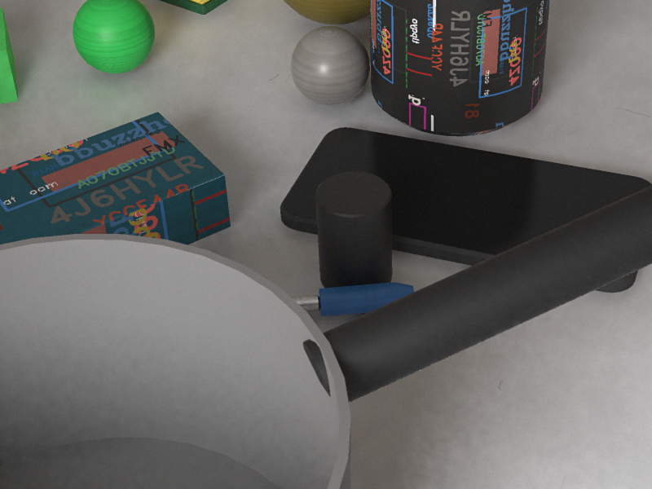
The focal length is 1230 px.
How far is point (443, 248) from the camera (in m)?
0.523
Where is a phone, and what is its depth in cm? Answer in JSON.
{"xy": [459, 194], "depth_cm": 55.0}
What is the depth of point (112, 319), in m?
0.416
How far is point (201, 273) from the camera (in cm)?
39.2
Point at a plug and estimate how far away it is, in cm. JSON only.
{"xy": [354, 298], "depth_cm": 49.6}
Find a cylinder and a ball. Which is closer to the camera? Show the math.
Cylinder: pixel (354, 230), depth ~ 48.6 cm
Ball: pixel (330, 66), depth ~ 59.8 cm
Depths: 48.6 < 59.8
Answer: cylinder
